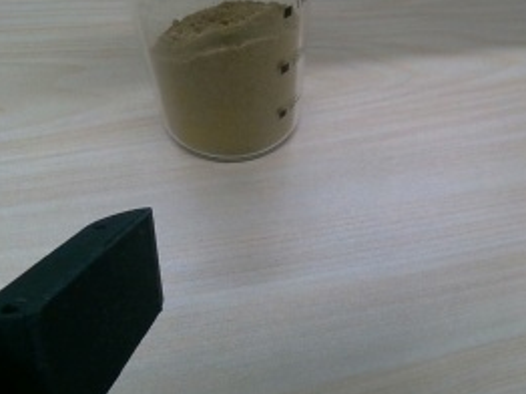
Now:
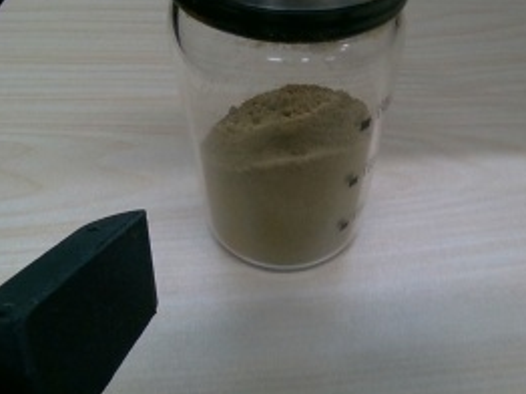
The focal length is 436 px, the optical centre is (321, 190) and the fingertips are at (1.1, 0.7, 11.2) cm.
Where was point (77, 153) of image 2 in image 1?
[31, 78]
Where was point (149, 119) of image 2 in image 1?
[98, 45]
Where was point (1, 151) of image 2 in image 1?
out of view
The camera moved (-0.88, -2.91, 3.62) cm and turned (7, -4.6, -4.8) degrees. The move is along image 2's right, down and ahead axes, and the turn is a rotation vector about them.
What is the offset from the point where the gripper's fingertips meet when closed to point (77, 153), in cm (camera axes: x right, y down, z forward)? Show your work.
Match in image 1: (31, 78)
Lens distortion: small
Corrected for the turn = (31, 78) rotated by (-7, 4.6, 4.8) degrees = (93, 117)
Parallax in y = 117 − 153 = -36 px
Pixels from centre = 117 − 190 = -73 px
Depth = (focal length × move down − pixels from centre × move ahead) ÷ parallax = (436 × (-2.91) − (-73) × 3.62) ÷ (-36) = (-1268.76 − (-264.26)) ÷ (-36) = -1004.5 ÷ (-36) = 27.9 cm
Right of the camera ≈ -15.8 cm
Down from the camera ≈ -2.4 cm
Offset = (right, down, depth) − fingertips = (-15.8, -2.4, 27.9) − (1.1, 0.7, 11.2) = (-16.9, -3.1, 16.7) cm
Between the fingers? no
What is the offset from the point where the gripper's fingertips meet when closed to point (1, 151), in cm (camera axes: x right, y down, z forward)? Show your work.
Match in image 1: out of view, so can't triangulate
Depth by eye ≈ 27.0 cm
Right of the camera ≈ -20.1 cm
Down from the camera ≈ -2.4 cm
Offset = (right, down, depth) − fingertips = (-20.1, -2.4, 27.0) − (1.1, 0.7, 11.2) = (-21.2, -3.1, 15.8) cm
Between the fingers? no
